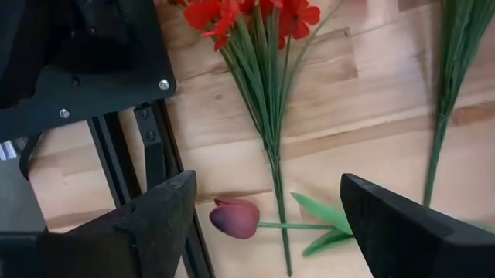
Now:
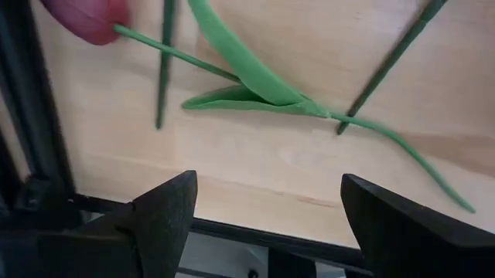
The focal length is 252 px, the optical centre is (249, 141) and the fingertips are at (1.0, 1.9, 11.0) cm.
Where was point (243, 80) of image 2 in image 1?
[340, 227]
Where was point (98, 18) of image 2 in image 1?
[249, 227]
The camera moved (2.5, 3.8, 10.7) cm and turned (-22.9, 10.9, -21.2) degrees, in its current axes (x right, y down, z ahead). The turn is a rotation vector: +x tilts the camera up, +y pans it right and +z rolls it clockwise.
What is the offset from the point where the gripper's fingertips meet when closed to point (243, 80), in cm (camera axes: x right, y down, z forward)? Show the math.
Match in image 1: (340, 227)
Lens distortion: small
Without the rotation = (340, 227) rotated by (22.9, -10.9, 21.2) degrees = (270, 139)
Shift in y = 139 - 80 = 59 px
Pixels from centre = 139 - 141 = -2 px
Depth = (focal length · move down - pixels from centre · move ahead) / shift = (252 · 3.8 - (-2) · 10.7) / 59 = (957.6 - (-21.4)) / 59 = 979 / 59 = 16.6 cm
Right of the camera = (x - centre x) · depth / focal length = (243 - 249) · 16.6 / 252 = -0.4 cm
Down from the camera = (y - centre y) · depth / focal length = (80 - 141) · 16.6 / 252 = -4.0 cm
Offset = (right, down, depth) - fingertips = (-0.4, -4.0, 16.6) - (1.0, 1.9, 11.0) = (-1.4, -5.9, 5.6) cm
Would closing now pinch that exact spot? no
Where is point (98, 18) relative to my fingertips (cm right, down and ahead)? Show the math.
Match in image 1: (249, 227)
Lens distortion: small
Without the rotation = (249, 227) rotated by (22.9, -10.9, 21.2) degrees = (190, 111)
Shift in y = 111 - 18 = 93 px
Pixels from centre = 111 - 141 = -30 px
Depth = (focal length · move down - pixels from centre · move ahead) / shift = (252 · 3.8 - (-30) · 10.7) / 93 = (957.6 - (-321)) / 93 = 1278.6 / 93 = 13.7 cm
Right of the camera = (x - centre x) · depth / focal length = (98 - 249) · 13.7 / 252 = -8.2 cm
Down from the camera = (y - centre y) · depth / focal length = (18 - 141) · 13.7 / 252 = -6.7 cm
Offset = (right, down, depth) - fingertips = (-8.2, -6.7, 13.7) - (1.0, 1.9, 11.0) = (-9.2, -8.6, 2.7) cm
Would closing now pinch that exact spot? no
